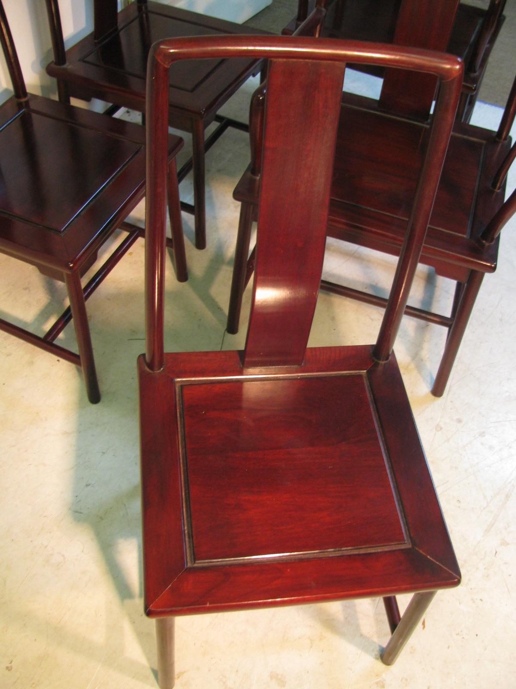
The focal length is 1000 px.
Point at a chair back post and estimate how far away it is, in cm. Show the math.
Pixel: (156, 206)
Edges: (153, 47), (153, 369)
Span in pixels = 369 - 47 = 322 px
True span ≈ 50.0 cm
Distance from the camera = focal length × true span / span in pixels = 1000 × 50.0 / 322 = 155.3 cm
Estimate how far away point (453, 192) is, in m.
2.105
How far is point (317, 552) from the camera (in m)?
1.583
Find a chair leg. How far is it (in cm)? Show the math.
Pixel: (240, 268)
Edges: (232, 334), (247, 203)
Span in pixels = √((247 - 232)² + (334 - 203)²) = 132 px
True span ≈ 29.7 cm
Distance from the camera = focal length × true span / span in pixels = 1000 × 29.7 / 132 = 225.0 cm
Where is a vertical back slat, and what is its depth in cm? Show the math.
Pixel: (293, 206)
Edges: (274, 364), (308, 62)
Span in pixels = √((308 - 274)² + (364 - 62)²) = 304 px
True span ≈ 48.6 cm
Distance from the camera = focal length × true span / span in pixels = 1000 × 48.6 / 304 = 159.9 cm
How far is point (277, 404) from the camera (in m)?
1.756
